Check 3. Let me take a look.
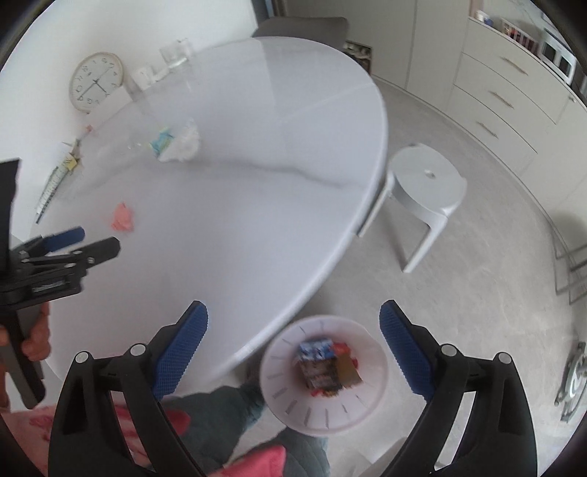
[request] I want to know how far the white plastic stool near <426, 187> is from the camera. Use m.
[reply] Roughly 0.595 m.
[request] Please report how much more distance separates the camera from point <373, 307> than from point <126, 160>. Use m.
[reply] Roughly 0.511 m.
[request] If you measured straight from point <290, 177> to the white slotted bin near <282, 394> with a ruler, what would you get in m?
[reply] Roughly 0.441 m.
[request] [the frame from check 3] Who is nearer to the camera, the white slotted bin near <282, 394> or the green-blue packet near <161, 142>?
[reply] The green-blue packet.
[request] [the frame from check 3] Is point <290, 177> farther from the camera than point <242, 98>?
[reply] No.
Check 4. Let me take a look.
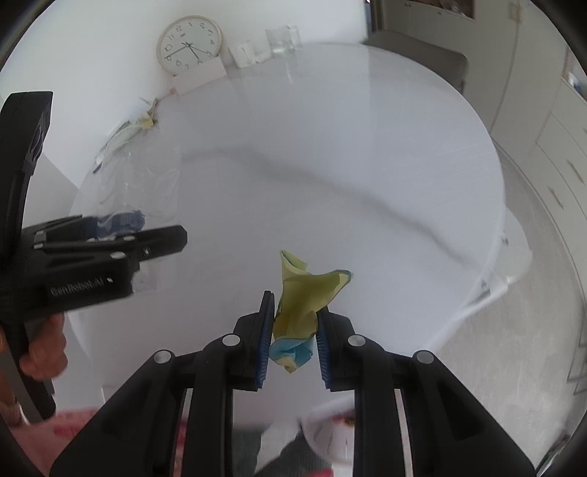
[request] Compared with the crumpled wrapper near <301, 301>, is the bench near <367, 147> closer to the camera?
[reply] No.
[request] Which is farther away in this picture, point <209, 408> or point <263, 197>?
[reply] Point <263, 197>.
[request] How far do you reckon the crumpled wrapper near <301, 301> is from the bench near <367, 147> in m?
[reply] Roughly 0.290 m.
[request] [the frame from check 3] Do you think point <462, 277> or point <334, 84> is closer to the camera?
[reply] Point <334, 84>.
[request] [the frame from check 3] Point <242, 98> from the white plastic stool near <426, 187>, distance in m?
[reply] Roughly 0.566 m.
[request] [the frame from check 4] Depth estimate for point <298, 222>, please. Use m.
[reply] Roughly 0.275 m.
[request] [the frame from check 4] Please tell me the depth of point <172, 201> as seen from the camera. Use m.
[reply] Roughly 0.343 m.
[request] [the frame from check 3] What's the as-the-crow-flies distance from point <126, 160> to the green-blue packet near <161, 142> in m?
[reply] Roughly 0.120 m.
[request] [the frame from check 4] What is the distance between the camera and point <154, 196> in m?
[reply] Roughly 0.365 m.
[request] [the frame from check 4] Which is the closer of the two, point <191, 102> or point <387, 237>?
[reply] Point <387, 237>.
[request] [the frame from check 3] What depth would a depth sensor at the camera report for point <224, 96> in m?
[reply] Roughly 0.395 m.
